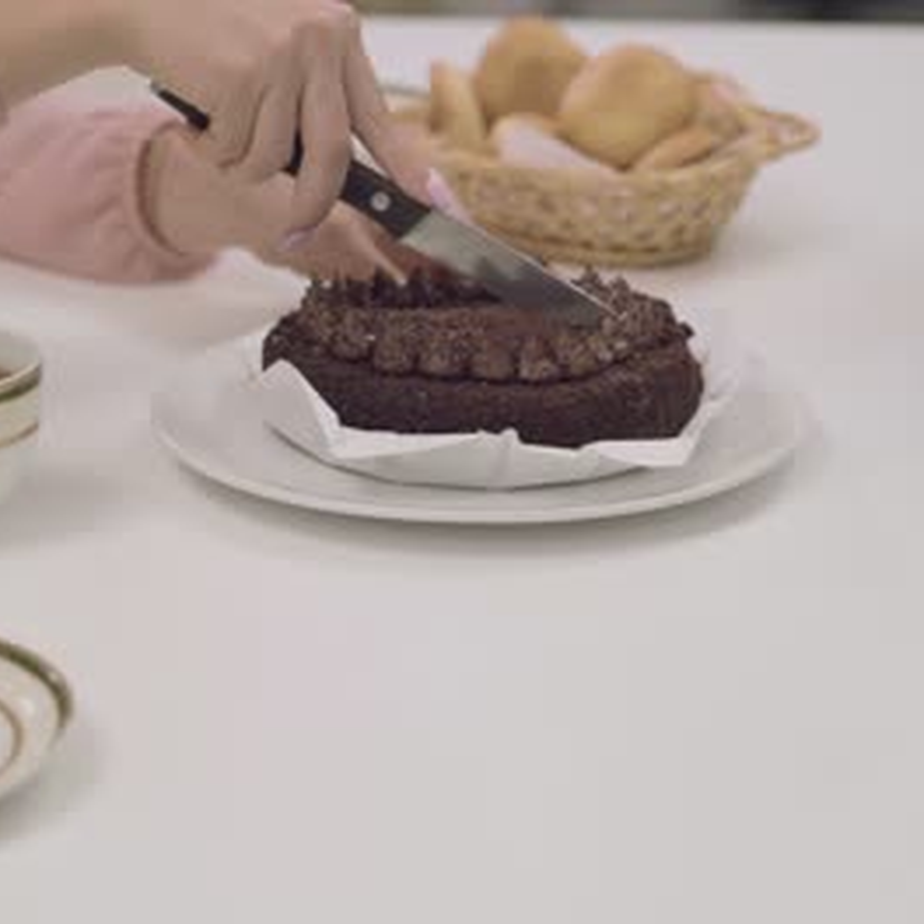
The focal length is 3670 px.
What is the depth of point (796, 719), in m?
1.303
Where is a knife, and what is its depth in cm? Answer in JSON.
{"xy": [442, 236], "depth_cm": 155.4}
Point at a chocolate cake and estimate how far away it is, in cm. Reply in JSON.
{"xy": [491, 362], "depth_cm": 149.1}
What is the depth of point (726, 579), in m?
1.419
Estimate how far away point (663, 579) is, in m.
1.420
